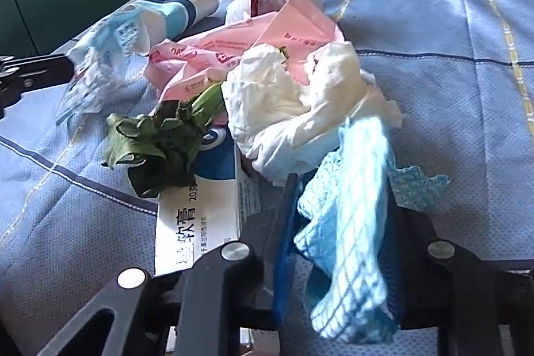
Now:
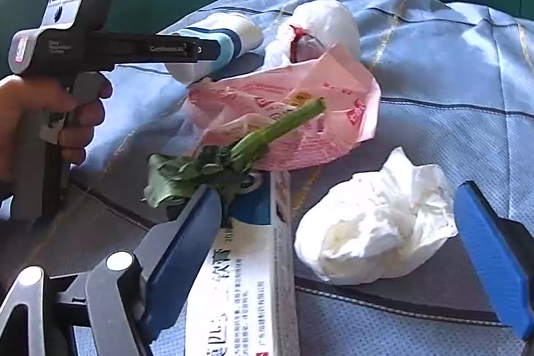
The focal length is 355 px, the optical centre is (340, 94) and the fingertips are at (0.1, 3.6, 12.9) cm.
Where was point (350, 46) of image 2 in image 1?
out of view
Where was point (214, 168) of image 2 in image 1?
[173, 123]
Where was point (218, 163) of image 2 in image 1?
[178, 118]
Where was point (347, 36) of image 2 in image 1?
out of view
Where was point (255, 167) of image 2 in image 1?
[217, 122]
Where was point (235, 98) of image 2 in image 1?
[195, 56]
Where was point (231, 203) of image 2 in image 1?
[194, 160]
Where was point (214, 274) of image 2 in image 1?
[179, 235]
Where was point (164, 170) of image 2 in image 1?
[122, 127]
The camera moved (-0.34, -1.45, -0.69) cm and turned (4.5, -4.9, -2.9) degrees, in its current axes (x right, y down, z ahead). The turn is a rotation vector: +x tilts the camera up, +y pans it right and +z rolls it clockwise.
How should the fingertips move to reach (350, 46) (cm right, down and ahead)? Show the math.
Match in image 1: out of view, so can't triangulate
Depth ≈ 29.8 cm
Right of the camera = (x − centre x) × depth ÷ focal length = (350 − 340) × 29.8 ÷ 355 = 0.8 cm
Down from the camera = (y − centre y) × depth ÷ focal length = (46 − 94) × 29.8 ÷ 355 = -4.0 cm
Offset = (right, down, depth) − fingertips = (0.8, -4.0, 29.8) − (0.1, 3.6, 12.9) = (0.7, -7.6, 16.9) cm
If I closed now, would that point be between the fingertips? no
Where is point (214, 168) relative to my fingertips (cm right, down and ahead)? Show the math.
Match in image 1: (173, 123)
Lens distortion: too large to triangulate
Depth ≈ 16.1 cm
Right of the camera ≈ -6.1 cm
Down from the camera ≈ 3.6 cm
Offset = (right, down, depth) − fingertips = (-6.1, 3.6, 16.1) − (0.1, 3.6, 12.9) = (-6.2, 0.0, 3.2) cm
If I closed now, would that point be between the fingertips? no
